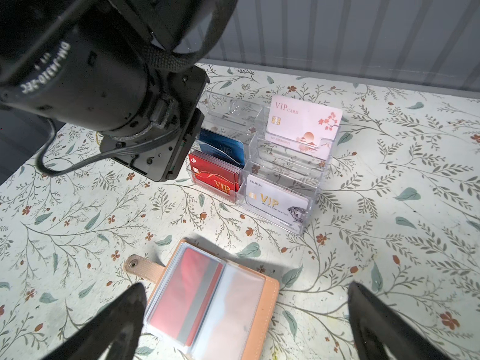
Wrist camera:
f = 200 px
Operator: If you're looking at the blue credit card @ (222, 148) in the image and want to look at the pink VIP card @ (304, 126) next, which way do you shift your gaze, right or left?
Robot: right
Operator: Printing this photo line by line beginning at the top, would the pink VIP card @ (304, 126) start printing later than the red credit card @ (187, 297)?
Robot: no
